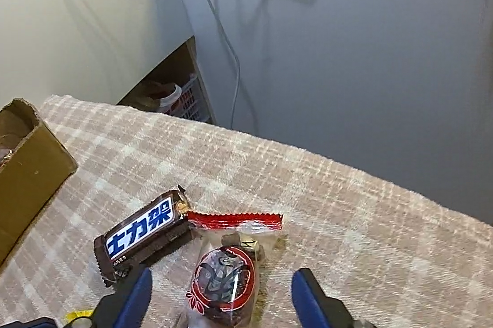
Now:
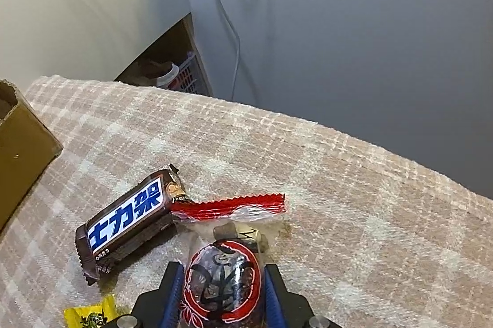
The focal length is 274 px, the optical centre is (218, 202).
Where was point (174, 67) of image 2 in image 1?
[177, 88]
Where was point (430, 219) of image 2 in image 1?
[402, 232]
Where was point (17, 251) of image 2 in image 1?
[35, 258]
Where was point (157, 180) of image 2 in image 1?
[168, 199]
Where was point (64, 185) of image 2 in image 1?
[80, 200]
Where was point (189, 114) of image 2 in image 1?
[193, 140]
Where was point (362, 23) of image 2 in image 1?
[356, 47]
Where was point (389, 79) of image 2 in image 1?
[382, 100]
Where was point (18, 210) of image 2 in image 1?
[36, 220]
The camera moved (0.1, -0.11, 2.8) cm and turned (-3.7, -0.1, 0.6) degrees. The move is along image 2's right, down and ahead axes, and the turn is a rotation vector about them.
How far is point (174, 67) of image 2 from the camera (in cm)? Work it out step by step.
Same point in image 1: (177, 88)
Lens distortion: too large to triangulate
Depth by eye ≈ 63.0 cm
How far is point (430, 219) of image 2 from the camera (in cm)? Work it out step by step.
Same point in image 1: (402, 232)
Lens distortion: too large to triangulate
Depth by eye ≈ 11.6 cm
